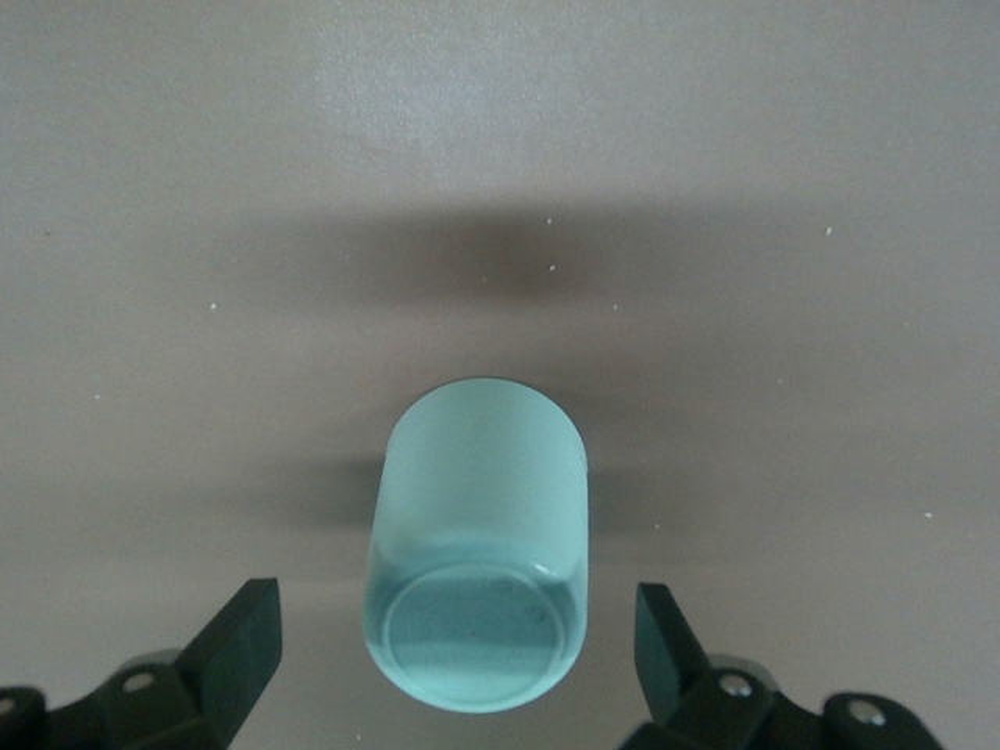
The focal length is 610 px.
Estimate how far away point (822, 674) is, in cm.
25.3
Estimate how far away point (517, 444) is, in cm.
18.0
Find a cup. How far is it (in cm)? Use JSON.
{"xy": [477, 555], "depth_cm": 13.7}
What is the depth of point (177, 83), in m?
0.18
